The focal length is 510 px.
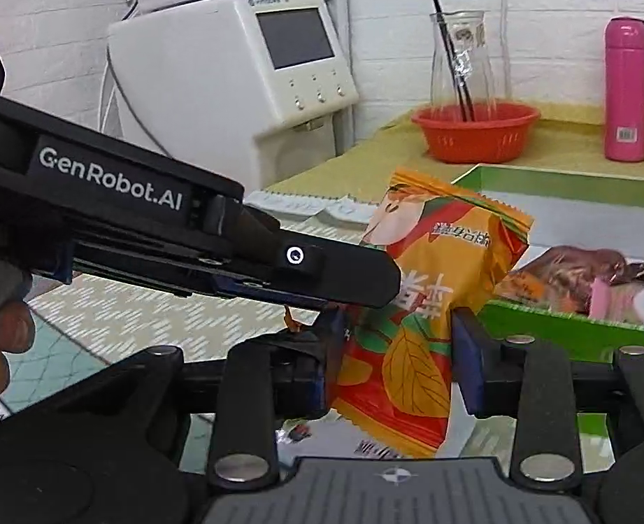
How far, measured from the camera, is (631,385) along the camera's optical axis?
7.2 cm

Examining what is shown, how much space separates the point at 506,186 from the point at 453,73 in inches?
12.75

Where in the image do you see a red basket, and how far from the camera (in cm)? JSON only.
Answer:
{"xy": [477, 130], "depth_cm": 63.5}

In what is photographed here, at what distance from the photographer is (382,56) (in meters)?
0.867

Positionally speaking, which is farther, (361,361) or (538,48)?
(538,48)

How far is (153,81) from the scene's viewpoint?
0.895 metres

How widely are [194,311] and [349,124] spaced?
63.9 centimetres

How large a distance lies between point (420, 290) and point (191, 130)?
0.812 metres

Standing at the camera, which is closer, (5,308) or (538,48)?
(5,308)

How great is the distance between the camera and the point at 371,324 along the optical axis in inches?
5.85

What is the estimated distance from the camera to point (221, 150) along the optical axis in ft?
2.816

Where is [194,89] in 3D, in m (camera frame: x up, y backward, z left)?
(0.285, -0.837, 0.223)

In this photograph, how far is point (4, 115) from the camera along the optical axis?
90 mm

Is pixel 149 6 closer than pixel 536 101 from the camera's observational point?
No

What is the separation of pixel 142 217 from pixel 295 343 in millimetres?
41

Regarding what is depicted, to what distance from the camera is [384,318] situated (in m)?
0.147

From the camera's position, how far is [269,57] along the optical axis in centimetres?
75.1

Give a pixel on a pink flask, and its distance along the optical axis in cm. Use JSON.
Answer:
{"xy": [626, 90], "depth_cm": 58.1}

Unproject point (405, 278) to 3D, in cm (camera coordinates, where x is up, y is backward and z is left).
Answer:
(-0.5, -15.3, -2.4)
